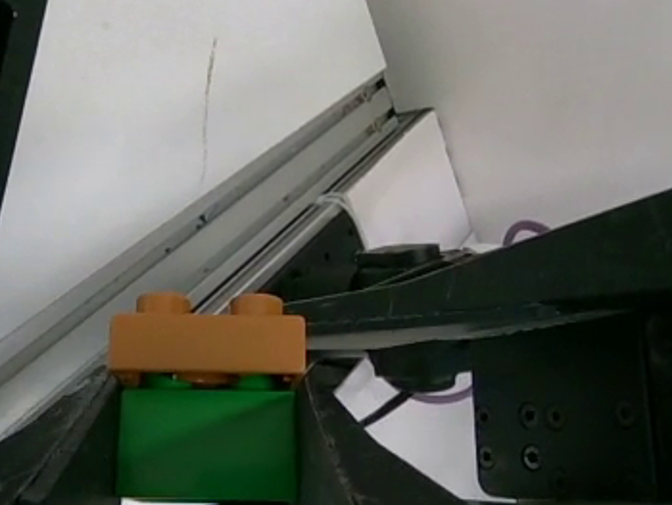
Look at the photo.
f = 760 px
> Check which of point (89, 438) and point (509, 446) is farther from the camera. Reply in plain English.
Point (509, 446) lies farther out.
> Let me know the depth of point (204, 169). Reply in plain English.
Depth: 19.5 in.
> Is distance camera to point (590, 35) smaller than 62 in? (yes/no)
Yes.
